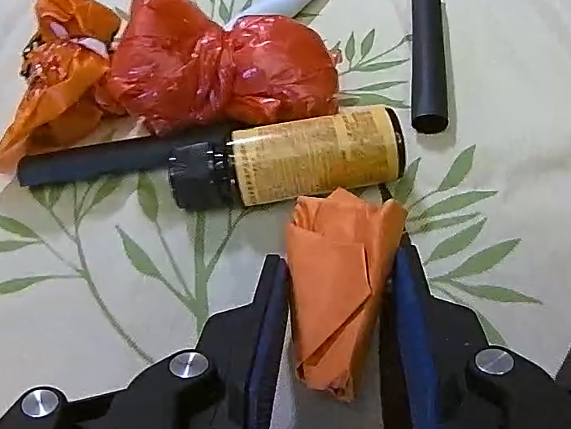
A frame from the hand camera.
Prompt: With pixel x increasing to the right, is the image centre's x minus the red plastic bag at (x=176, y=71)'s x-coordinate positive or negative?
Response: Positive

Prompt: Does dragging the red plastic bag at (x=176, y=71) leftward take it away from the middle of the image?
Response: Yes

